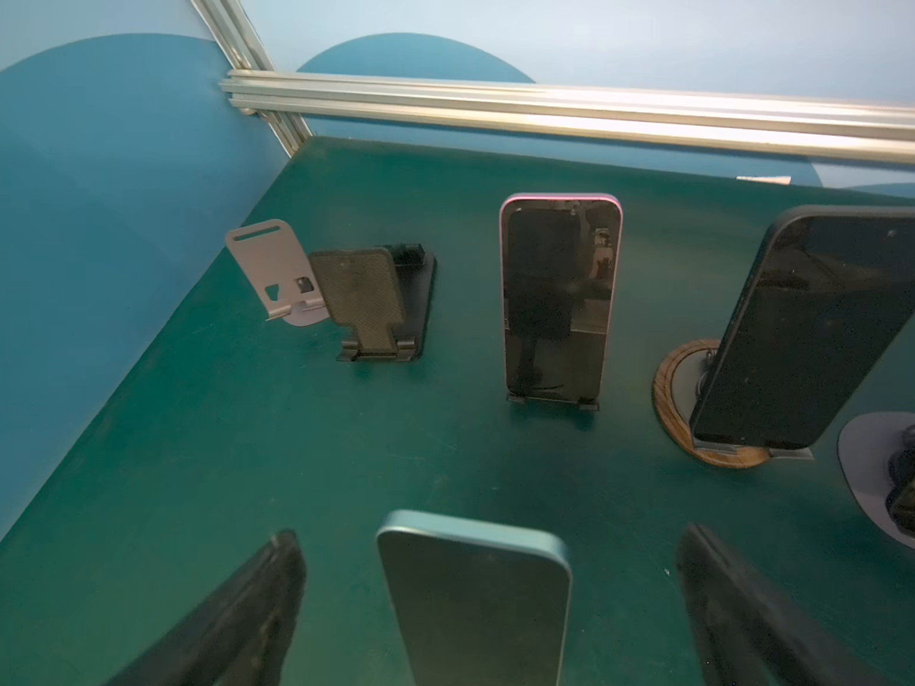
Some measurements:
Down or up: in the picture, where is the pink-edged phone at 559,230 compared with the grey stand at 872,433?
up
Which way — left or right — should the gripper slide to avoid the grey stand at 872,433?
left
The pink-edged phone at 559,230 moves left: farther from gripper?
No.
